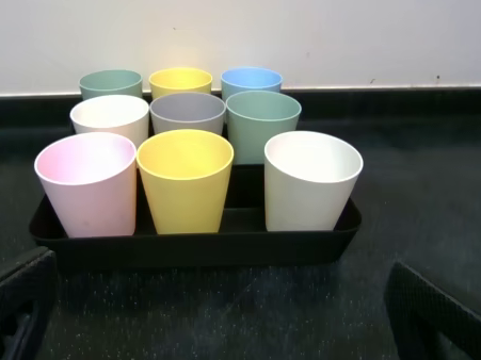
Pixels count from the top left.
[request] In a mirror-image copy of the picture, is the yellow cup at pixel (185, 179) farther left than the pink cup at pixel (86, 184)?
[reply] yes
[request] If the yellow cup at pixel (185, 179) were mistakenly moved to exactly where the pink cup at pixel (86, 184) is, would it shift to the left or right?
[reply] left
